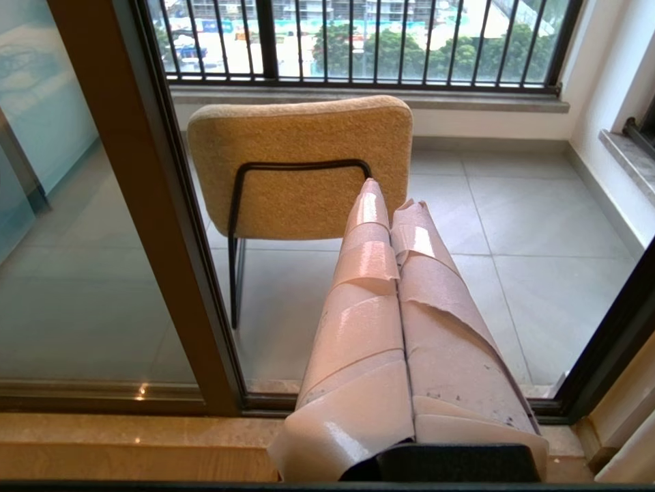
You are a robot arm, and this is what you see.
**Please report the distance between the lens and point (262, 302). Report lengths in m.**
1.54 m

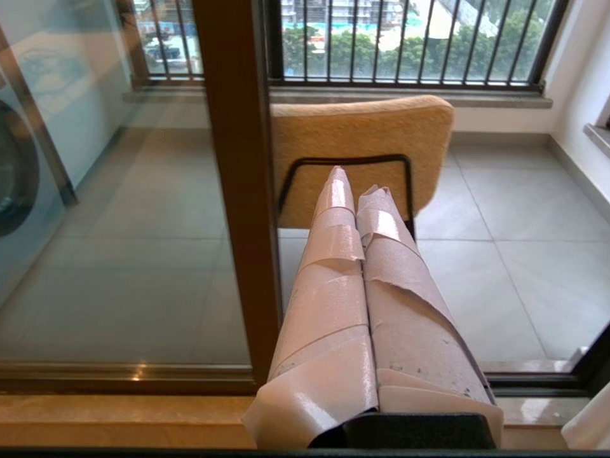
**Please report the distance between the lens and point (129, 411). Report lengths in m.**
1.11 m

